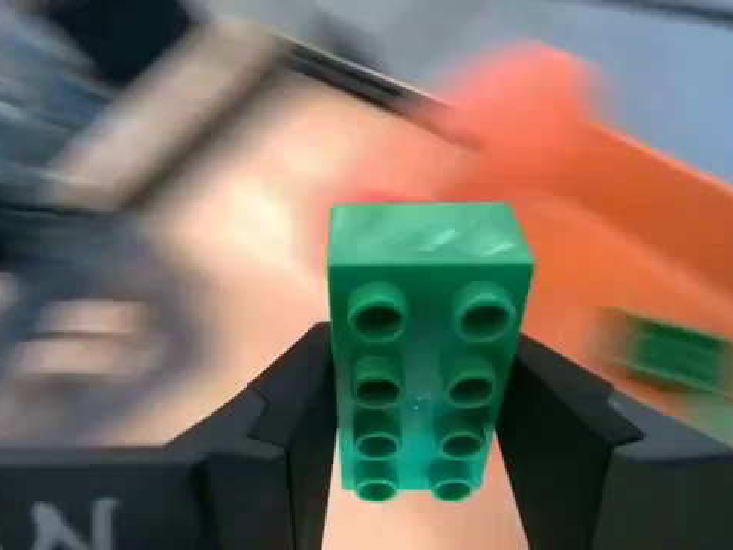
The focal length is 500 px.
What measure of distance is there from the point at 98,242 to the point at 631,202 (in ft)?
1.477

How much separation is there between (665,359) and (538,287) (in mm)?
85

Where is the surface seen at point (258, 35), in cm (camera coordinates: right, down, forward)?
(-14.2, -31.5, 64.1)

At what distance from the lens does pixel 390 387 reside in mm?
89

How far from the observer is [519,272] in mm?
74

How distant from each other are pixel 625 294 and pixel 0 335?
517 millimetres

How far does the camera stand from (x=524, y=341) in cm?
9.5

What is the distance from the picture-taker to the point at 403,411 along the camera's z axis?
93 mm

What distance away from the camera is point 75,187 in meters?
0.605

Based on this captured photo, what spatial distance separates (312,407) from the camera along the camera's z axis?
76 mm

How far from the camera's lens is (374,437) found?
99 millimetres

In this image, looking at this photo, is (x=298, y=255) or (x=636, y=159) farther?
(x=298, y=255)

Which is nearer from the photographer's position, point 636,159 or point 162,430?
point 636,159

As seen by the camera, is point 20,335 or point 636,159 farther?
point 20,335

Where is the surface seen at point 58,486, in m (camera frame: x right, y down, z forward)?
(-0.022, 0.015, 0.034)

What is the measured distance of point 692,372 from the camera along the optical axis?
26.7 centimetres

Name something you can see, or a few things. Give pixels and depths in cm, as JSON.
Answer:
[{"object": "green brick", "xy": [429, 350], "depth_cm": 8.3}]

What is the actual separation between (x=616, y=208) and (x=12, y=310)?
1.728 feet
